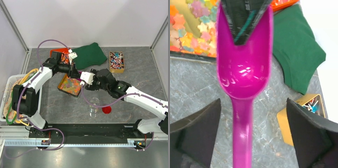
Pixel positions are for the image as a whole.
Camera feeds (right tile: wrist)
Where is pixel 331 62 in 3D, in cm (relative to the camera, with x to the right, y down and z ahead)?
(31.3, -8.6, 54.5)

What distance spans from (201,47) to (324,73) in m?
0.508

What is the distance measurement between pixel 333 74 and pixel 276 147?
0.373 metres

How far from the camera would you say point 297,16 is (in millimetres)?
490

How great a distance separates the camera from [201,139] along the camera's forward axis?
96mm

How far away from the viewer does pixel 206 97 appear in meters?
0.322

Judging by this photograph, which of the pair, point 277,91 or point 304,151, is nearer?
point 304,151

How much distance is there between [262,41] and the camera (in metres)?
0.152

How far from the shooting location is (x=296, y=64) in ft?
1.561

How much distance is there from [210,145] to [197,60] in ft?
0.735

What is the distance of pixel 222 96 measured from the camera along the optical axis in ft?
1.130

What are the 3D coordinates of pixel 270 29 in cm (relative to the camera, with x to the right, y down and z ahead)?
(1.7, -5.6, 14.0)

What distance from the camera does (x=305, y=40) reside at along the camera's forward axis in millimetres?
499

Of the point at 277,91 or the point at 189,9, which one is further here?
the point at 277,91

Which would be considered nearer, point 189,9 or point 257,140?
point 189,9

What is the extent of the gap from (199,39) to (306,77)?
1.253ft

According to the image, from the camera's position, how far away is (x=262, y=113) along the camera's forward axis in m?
0.415
